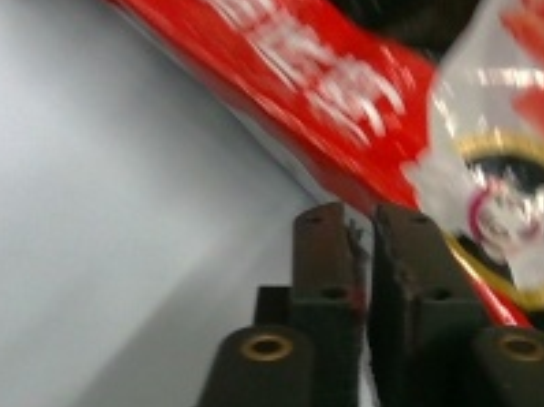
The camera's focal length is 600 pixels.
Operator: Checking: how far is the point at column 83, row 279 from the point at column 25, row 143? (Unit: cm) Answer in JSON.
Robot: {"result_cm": 3.7}
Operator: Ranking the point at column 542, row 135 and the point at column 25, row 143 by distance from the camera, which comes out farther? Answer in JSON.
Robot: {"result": "point at column 25, row 143"}
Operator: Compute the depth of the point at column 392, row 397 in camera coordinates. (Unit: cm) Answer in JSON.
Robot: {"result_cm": 7.7}
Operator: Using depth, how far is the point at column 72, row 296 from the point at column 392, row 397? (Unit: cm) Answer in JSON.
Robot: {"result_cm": 7.9}
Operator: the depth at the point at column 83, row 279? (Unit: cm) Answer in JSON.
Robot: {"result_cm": 13.1}
